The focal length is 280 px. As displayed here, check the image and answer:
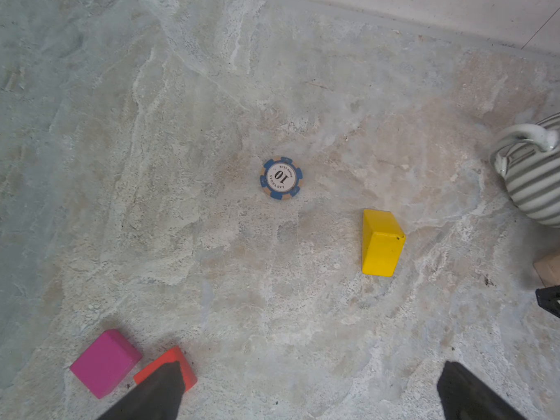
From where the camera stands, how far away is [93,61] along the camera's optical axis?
0.295 meters

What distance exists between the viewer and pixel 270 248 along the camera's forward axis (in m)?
0.246

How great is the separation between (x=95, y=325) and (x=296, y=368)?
6.22 inches

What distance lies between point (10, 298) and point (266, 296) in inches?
7.51

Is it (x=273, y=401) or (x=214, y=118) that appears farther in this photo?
(x=214, y=118)

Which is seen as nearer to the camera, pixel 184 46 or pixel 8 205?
pixel 8 205

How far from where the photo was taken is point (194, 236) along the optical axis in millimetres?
248

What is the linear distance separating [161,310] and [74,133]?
17.0 centimetres

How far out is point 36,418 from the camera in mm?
209

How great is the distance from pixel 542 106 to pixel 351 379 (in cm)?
36.8

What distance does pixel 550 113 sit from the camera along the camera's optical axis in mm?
300

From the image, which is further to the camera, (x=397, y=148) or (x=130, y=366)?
(x=397, y=148)

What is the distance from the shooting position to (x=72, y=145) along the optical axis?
268 mm

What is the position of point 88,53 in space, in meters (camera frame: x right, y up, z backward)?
(-0.183, 0.143, -0.297)

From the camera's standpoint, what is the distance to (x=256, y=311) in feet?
0.757

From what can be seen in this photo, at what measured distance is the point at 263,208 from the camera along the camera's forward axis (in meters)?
0.256

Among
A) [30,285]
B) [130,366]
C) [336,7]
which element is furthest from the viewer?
[336,7]

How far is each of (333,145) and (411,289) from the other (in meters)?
0.150

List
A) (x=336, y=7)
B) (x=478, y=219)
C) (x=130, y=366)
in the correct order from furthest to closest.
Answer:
1. (x=336, y=7)
2. (x=478, y=219)
3. (x=130, y=366)

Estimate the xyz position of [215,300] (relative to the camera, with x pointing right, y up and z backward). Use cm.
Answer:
(-5.1, -7.0, -23.3)

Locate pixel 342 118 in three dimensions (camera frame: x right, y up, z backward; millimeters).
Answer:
(66, 89, -287)

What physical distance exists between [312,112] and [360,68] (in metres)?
0.082

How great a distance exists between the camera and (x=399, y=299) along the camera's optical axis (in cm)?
23.6
